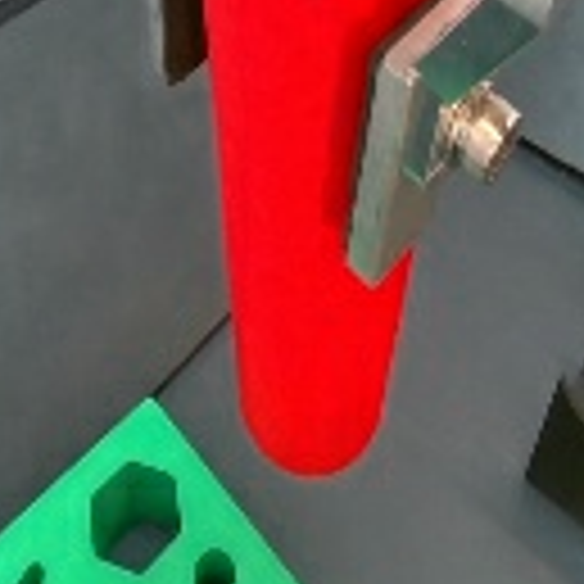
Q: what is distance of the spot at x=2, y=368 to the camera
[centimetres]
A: Relative to the camera, the spot at x=2, y=368 sits at a depth of 42.5 cm.
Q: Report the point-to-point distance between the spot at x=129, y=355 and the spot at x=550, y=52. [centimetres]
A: The real-world distance between the spot at x=129, y=355 and the spot at x=550, y=52 is approximately 41.0 cm.
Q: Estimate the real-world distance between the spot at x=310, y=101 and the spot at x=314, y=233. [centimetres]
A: The distance separating the spot at x=310, y=101 and the spot at x=314, y=233 is roughly 2.7 cm.
